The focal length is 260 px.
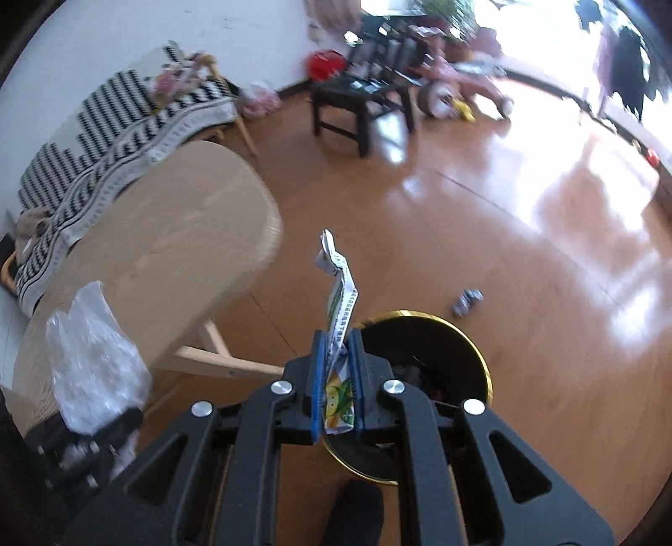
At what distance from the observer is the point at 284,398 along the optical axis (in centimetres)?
7.1

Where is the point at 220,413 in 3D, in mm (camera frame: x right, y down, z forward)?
(-37, 44, 68)

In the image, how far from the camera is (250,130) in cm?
150.4

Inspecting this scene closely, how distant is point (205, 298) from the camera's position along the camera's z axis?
20.7 centimetres

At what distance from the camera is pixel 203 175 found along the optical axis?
1.115 feet

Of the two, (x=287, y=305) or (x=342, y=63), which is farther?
(x=342, y=63)

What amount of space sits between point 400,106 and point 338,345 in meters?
1.19

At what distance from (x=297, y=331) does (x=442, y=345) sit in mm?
395

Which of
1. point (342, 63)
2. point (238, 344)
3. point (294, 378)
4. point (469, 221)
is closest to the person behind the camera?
point (294, 378)

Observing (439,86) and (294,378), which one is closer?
(294,378)

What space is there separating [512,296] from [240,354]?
0.76m

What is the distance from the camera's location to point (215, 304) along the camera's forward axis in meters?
0.21

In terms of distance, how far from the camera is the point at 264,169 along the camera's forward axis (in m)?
1.13

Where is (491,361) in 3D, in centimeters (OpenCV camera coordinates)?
(37.0, 20.6, 51.3)

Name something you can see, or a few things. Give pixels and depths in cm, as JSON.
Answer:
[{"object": "flattened printed wrapper", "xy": [341, 311], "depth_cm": 12.5}, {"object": "wooden table", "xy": [181, 235], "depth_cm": 26.6}, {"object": "gold-rimmed bin", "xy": [475, 349], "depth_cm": 30.9}]

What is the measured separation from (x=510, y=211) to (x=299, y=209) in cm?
76.5

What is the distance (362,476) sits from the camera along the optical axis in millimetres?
248

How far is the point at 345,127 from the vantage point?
1207 mm
